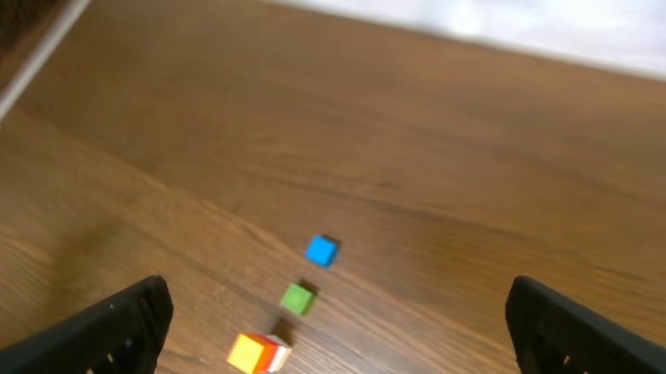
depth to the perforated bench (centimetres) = Not in frame
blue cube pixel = column 319, row 249
